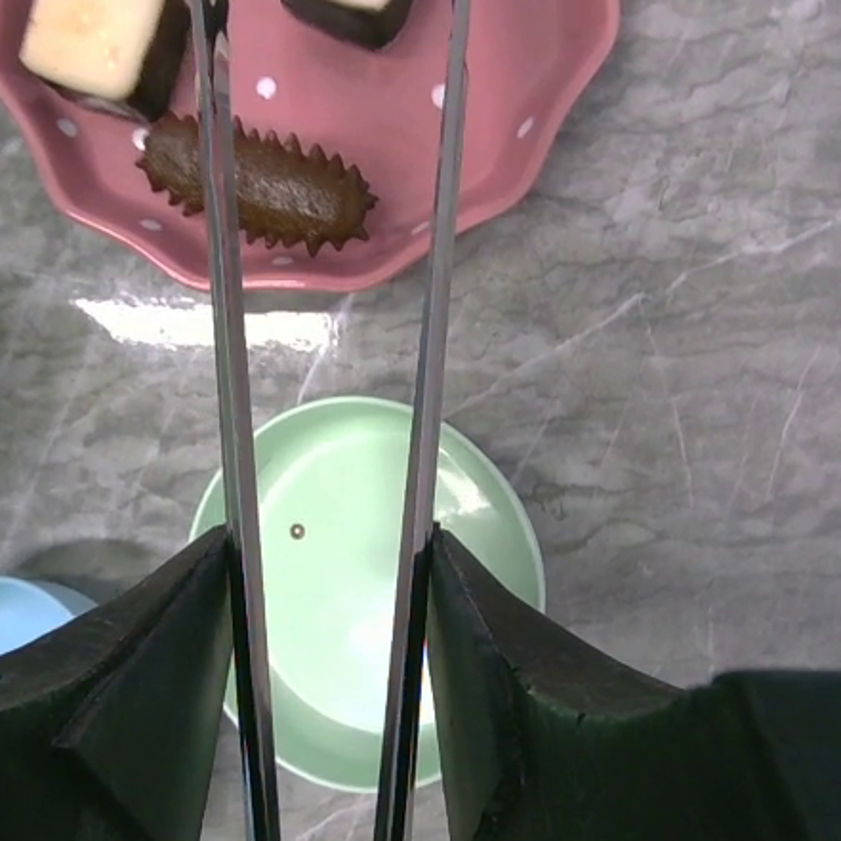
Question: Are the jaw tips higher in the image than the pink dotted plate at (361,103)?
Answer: no

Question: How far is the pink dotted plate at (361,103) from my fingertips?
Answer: 15.5 centimeters

